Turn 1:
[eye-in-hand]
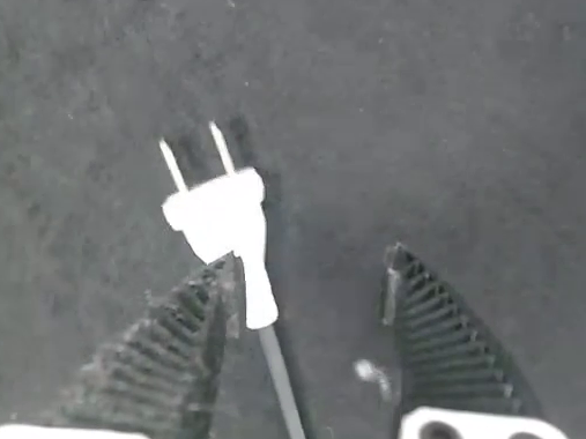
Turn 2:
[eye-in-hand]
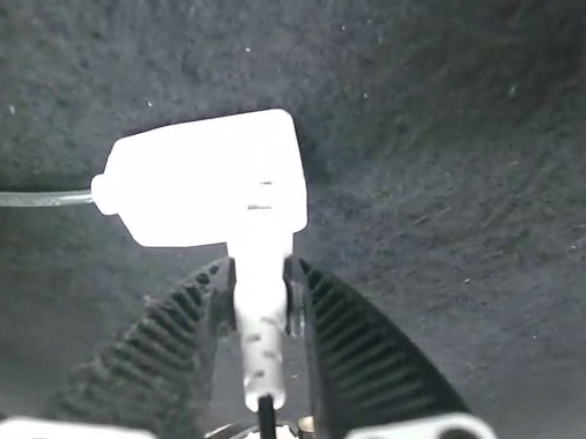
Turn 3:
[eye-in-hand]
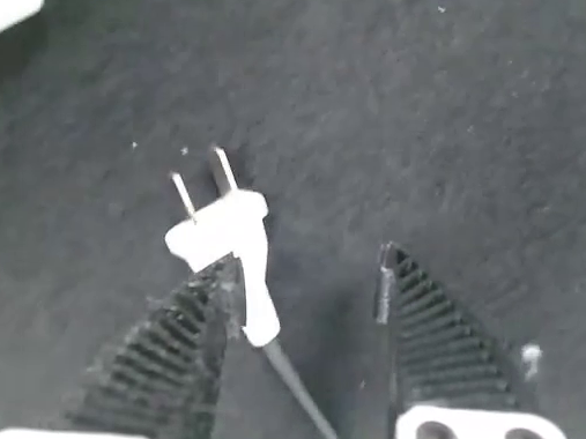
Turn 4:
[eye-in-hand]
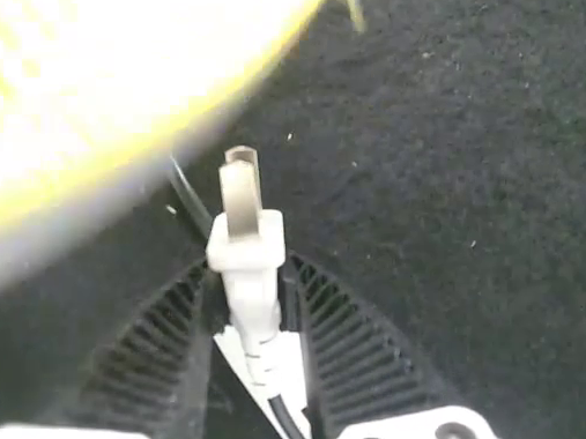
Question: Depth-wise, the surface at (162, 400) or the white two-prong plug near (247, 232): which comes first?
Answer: surface at (162, 400)

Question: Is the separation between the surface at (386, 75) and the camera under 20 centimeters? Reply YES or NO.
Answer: YES

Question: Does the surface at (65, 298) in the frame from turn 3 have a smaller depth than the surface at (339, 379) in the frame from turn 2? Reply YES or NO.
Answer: NO

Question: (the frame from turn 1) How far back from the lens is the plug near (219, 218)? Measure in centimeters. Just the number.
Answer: 13.5

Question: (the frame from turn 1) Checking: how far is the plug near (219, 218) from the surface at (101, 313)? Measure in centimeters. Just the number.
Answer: 4.4

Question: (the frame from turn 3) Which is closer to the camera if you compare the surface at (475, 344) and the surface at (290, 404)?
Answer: surface at (475, 344)

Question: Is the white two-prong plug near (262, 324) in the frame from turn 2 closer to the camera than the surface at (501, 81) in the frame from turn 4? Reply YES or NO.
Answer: YES

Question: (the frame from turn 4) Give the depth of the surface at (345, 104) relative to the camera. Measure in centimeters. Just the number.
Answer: 15.2

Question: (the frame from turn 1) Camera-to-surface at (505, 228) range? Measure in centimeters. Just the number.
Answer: 14.9

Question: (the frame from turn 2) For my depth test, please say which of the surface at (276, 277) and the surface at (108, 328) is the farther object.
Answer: surface at (108, 328)

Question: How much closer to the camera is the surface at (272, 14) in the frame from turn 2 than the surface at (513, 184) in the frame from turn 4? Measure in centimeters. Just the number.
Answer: 3.9

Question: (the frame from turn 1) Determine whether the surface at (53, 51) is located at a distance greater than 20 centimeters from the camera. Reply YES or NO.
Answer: NO

